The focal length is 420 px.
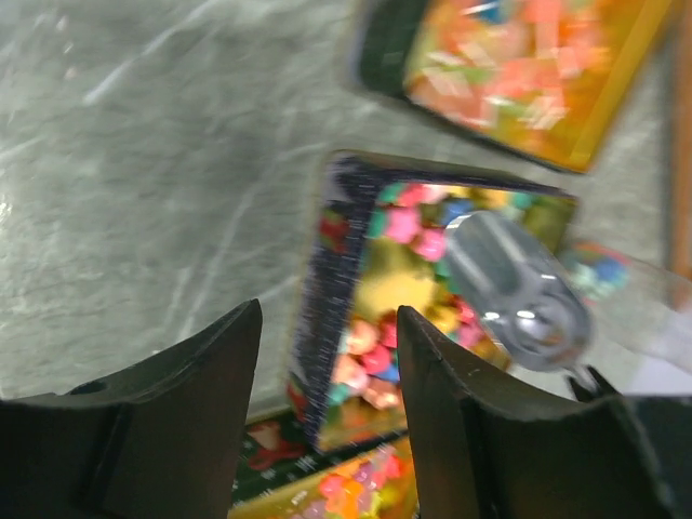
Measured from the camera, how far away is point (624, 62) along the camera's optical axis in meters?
0.257

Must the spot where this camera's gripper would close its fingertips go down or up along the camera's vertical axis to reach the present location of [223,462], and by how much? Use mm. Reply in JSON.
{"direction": "down", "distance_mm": 33}

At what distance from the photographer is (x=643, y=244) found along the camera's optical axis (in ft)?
1.608

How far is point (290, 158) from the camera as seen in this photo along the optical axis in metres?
0.217

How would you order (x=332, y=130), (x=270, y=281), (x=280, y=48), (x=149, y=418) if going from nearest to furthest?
1. (x=149, y=418)
2. (x=280, y=48)
3. (x=332, y=130)
4. (x=270, y=281)

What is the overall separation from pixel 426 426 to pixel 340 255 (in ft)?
0.412

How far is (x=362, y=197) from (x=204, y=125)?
78 millimetres

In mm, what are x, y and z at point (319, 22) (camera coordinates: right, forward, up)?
(-12, 195, 112)

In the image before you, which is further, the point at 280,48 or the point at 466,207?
the point at 466,207

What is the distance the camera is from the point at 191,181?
0.197 metres

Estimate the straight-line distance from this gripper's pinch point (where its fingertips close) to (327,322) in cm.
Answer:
7.8

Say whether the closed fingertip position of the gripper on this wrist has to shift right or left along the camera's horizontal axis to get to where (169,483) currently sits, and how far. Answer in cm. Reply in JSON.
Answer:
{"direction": "left", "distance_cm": 2.5}

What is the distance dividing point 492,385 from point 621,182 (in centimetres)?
41.2

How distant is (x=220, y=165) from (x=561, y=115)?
0.230 metres

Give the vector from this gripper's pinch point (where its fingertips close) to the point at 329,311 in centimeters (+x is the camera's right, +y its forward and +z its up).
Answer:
(-0.2, 7.4, -0.8)

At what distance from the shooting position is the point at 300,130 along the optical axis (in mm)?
213

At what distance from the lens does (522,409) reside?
6.1 cm

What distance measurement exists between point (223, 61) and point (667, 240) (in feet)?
1.864

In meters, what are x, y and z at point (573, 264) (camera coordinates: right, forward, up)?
(0.209, 0.384, -0.002)

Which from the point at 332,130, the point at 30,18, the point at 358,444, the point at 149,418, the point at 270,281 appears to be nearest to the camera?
the point at 149,418

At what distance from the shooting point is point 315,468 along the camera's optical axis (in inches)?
10.07

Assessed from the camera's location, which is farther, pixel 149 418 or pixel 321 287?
pixel 321 287

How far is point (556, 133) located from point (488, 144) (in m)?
0.050

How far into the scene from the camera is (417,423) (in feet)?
0.349

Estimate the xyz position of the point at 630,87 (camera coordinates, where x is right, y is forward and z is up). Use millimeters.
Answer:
(174, 254, 107)

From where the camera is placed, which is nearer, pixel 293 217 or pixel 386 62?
pixel 386 62

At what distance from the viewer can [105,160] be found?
175 millimetres
